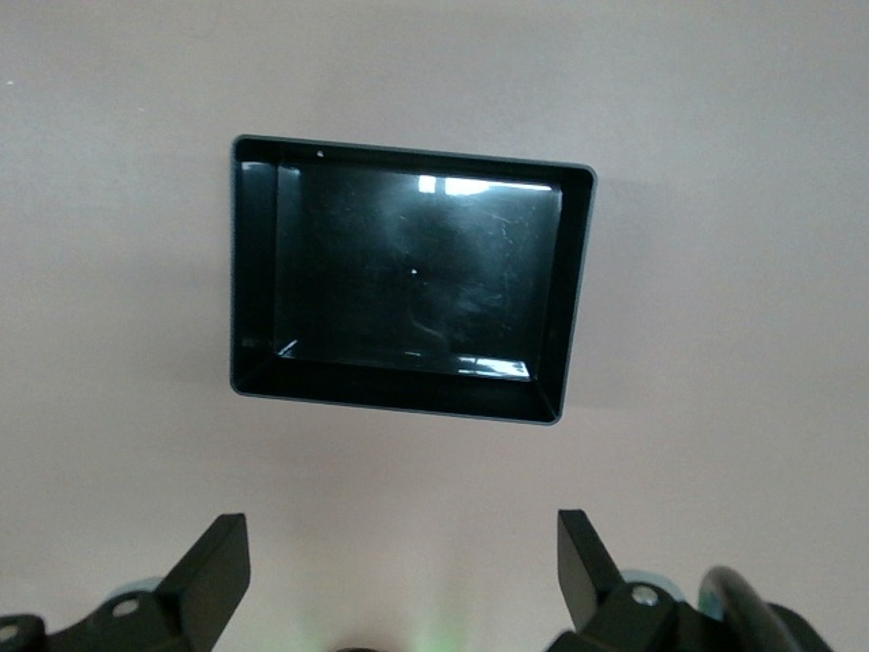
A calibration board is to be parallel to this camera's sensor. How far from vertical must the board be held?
~77°
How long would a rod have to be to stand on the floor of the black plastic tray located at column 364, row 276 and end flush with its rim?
~3in
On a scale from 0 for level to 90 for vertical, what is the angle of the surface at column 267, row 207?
~84°
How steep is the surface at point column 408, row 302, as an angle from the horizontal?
~0°
